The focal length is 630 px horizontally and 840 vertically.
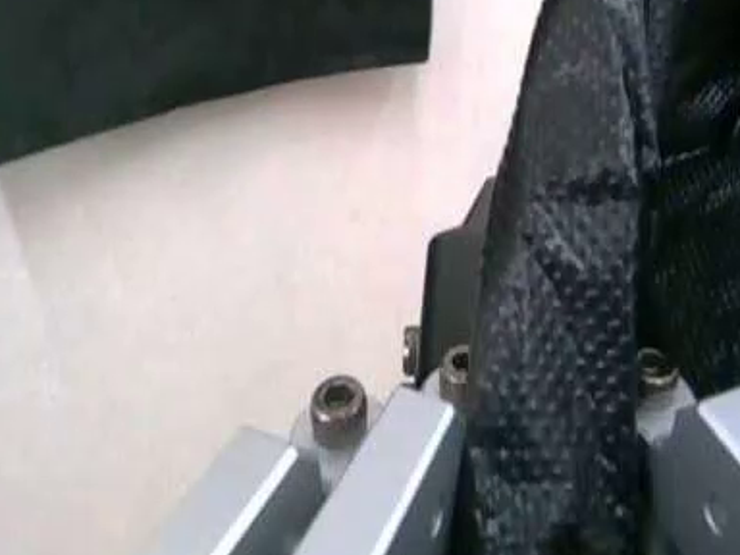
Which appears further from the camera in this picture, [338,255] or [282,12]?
[338,255]

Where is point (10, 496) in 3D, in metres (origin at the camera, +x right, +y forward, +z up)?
(-0.263, 0.517, -0.120)

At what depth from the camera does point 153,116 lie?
43.5cm

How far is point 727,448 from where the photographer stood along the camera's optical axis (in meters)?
0.07

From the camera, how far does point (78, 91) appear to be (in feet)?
1.32

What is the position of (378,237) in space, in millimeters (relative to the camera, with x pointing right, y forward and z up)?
(10, 595, 29)

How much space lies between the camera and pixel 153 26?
1.339ft

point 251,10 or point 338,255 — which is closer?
point 251,10

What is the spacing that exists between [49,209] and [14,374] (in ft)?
0.32

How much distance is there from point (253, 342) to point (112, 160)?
0.563ft

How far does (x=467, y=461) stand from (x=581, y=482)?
0.02 m

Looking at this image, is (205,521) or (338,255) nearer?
(205,521)

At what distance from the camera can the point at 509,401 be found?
0.09m

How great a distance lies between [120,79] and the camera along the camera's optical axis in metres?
0.41

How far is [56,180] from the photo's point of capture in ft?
1.45

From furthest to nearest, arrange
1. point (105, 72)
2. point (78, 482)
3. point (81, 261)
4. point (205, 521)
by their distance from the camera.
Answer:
point (78, 482)
point (81, 261)
point (105, 72)
point (205, 521)

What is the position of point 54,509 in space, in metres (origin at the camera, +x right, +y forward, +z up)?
(-0.243, 0.541, -0.135)

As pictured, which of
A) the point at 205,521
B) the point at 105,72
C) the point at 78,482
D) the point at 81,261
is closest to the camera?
the point at 205,521

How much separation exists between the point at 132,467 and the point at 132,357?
0.270 feet

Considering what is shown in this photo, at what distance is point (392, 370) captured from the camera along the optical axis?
0.67 meters

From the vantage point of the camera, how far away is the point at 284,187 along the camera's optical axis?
526mm

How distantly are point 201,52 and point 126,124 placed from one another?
0.192 ft

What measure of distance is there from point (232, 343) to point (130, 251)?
0.362ft
